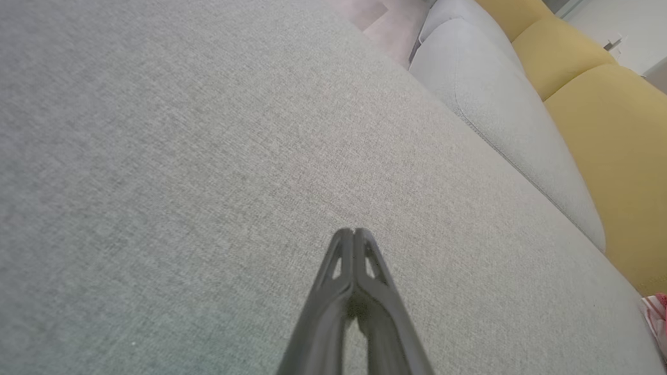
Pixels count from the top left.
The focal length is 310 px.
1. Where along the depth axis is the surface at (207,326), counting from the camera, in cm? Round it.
12
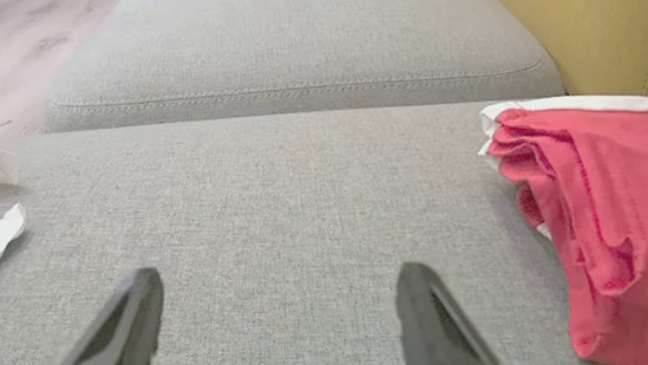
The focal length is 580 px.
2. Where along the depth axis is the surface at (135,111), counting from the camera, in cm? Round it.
57
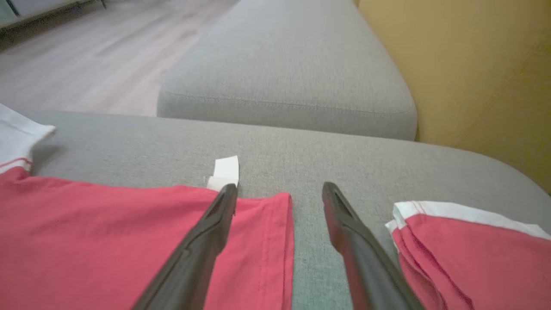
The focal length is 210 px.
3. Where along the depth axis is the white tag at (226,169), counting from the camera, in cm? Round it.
22
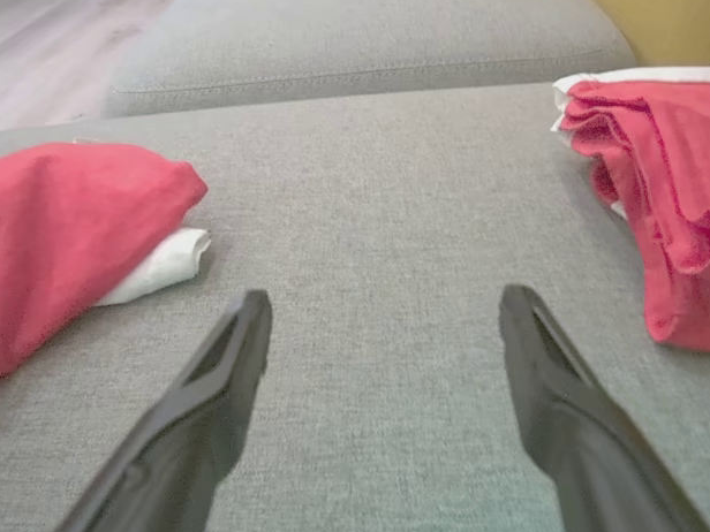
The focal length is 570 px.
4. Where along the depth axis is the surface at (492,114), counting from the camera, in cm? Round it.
34
